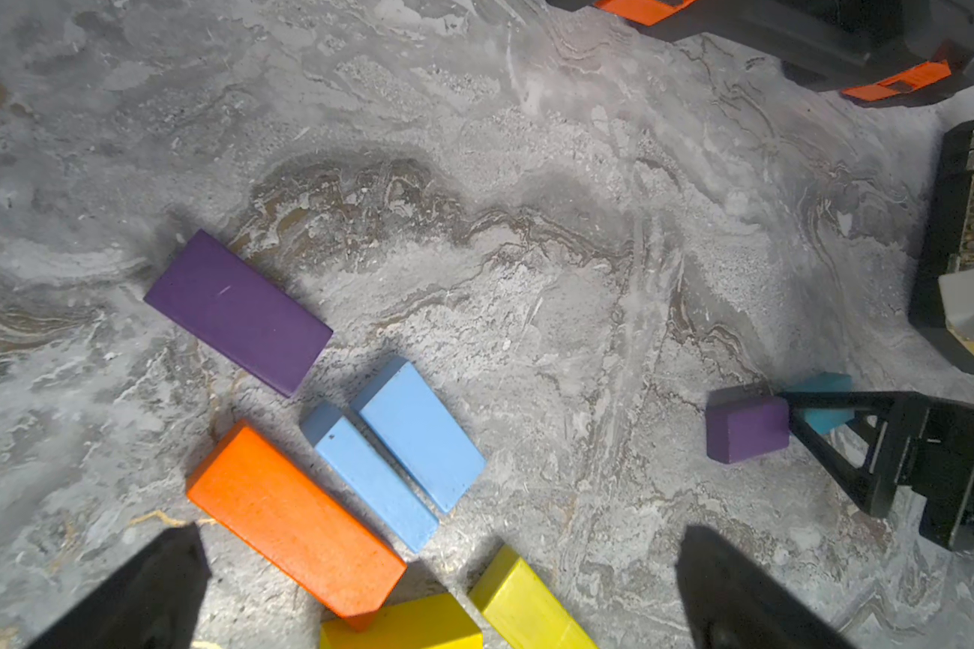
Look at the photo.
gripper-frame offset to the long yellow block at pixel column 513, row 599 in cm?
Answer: 3.4 cm right, then 14.1 cm down, then 8.1 cm forward
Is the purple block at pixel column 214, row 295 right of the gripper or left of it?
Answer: left
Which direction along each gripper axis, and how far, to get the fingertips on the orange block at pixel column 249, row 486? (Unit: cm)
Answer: 6.8 cm left, then 5.7 cm down, then 6.7 cm forward
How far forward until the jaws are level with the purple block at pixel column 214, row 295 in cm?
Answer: ~9.2 cm
